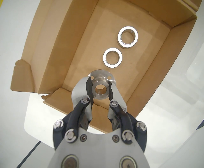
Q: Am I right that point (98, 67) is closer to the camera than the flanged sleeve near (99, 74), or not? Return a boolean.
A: False
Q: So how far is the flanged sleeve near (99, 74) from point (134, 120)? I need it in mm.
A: Close to 80mm.
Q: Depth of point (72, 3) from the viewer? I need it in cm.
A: About 14.1cm from the camera.
